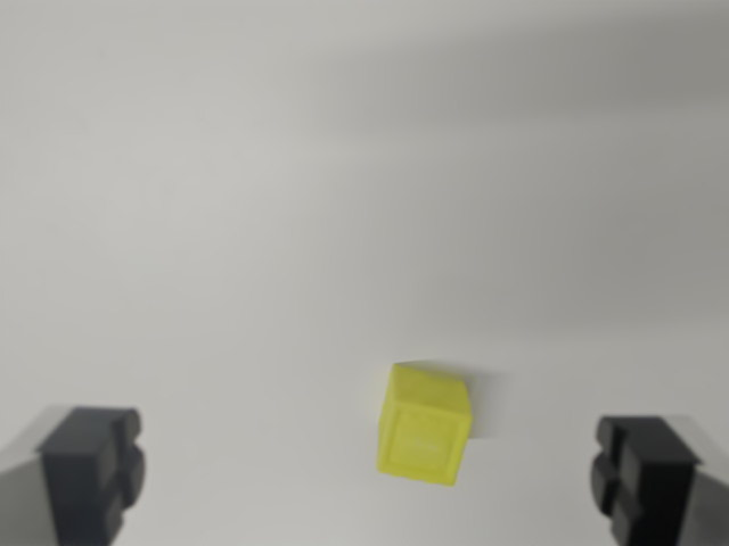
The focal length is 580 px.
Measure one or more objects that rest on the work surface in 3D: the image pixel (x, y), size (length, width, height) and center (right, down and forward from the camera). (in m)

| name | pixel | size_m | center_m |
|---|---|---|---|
| yellow cube | [425, 422] | [0.058, 0.058, 0.054] | [0.039, 0.104, 0.408] |

